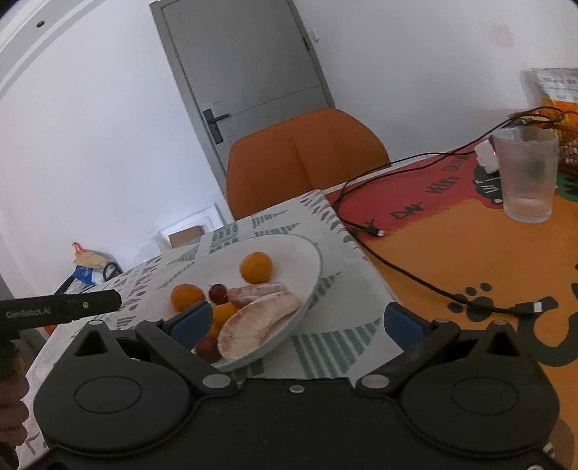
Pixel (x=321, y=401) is 12 cm above the work surface.
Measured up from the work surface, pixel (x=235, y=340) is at 2 cm.
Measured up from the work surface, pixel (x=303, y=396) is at 12 cm.
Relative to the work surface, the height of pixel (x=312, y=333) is 0 cm.
